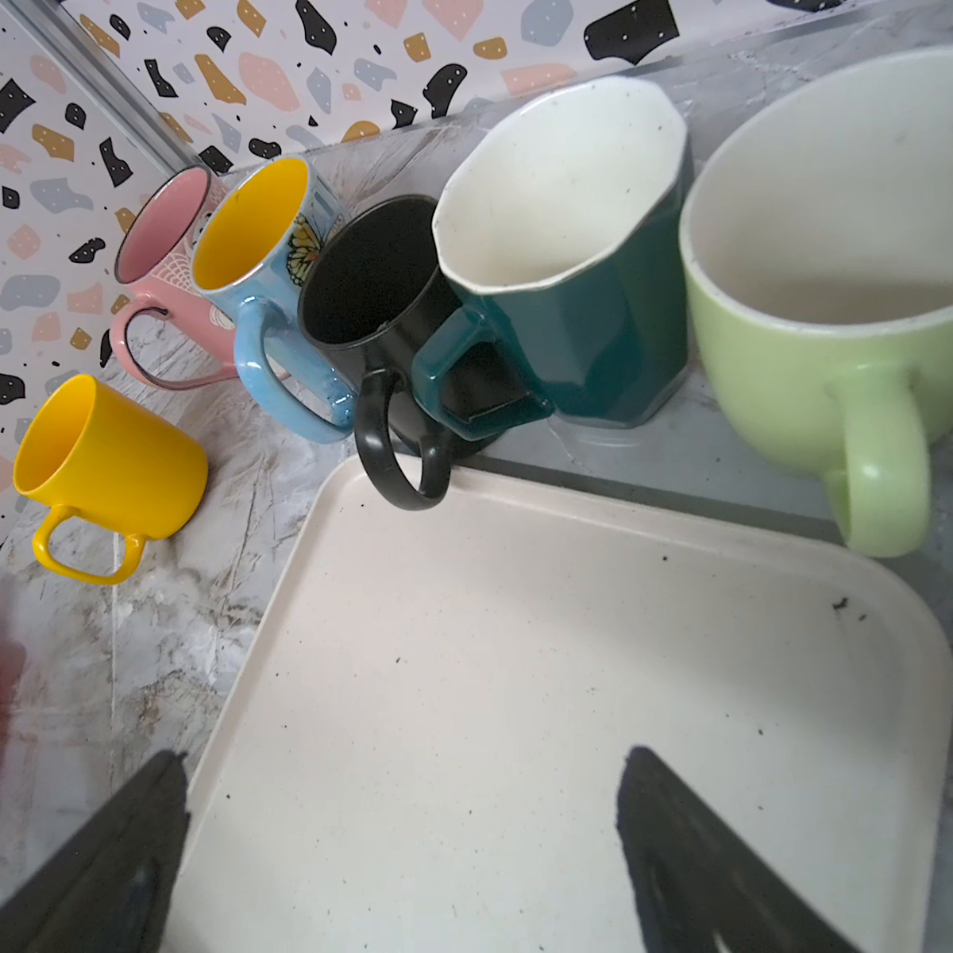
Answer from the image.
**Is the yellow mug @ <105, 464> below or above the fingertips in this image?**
above

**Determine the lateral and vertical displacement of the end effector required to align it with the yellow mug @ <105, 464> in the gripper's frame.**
18.1 cm to the left; 5.9 cm down

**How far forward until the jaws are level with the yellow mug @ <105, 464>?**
24.0 cm

